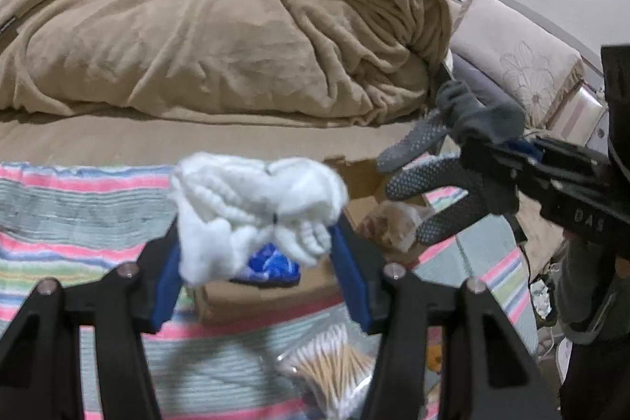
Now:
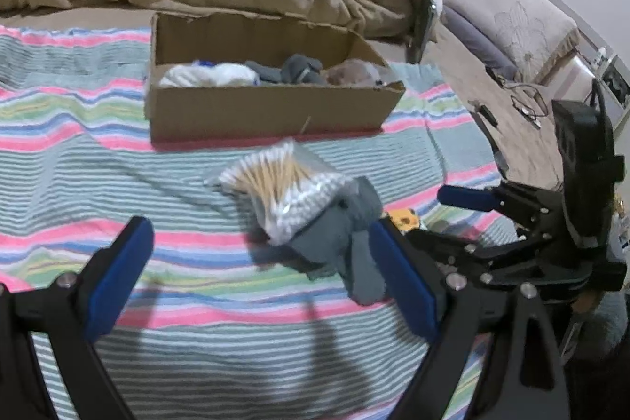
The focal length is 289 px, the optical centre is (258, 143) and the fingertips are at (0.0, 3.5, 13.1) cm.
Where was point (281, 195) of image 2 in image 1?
[340, 390]
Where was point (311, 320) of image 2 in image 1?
out of view
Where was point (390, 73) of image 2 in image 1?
[432, 212]
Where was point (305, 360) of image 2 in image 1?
out of view
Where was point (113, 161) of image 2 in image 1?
[166, 354]
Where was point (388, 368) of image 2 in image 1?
out of view
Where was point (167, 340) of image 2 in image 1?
out of view
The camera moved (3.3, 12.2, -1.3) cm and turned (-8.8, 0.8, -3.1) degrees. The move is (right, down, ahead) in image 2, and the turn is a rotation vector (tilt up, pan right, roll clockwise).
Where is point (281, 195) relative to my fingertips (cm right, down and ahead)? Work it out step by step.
Same point in image 1: (340, 390)
Lens distortion: too large to triangulate
Estimated depth ≈ 18.2 cm
Right of the camera = (x − centre x) × depth ÷ focal length = (281 − 258) × 18.2 ÷ 289 = 1.4 cm
Down from the camera = (y − centre y) × depth ÷ focal length = (195 − 143) × 18.2 ÷ 289 = 3.3 cm
From the fingertips = (right, down, depth) − fingertips = (1.4, 3.3, 18.2) − (0.0, 3.5, 13.1) = (1.4, -0.2, 5.1) cm
Between the fingers? no
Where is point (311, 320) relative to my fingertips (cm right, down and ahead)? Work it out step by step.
Same point in image 1: out of view, so can't triangulate
Estimated depth ≈ 15.4 cm
Right of the camera ≈ 3.3 cm
Down from the camera ≈ 11.1 cm
From the fingertips = (right, down, depth) − fingertips = (3.3, 11.1, 15.4) − (0.0, 3.5, 13.1) = (3.3, 7.6, 2.3) cm
Between the fingers? no
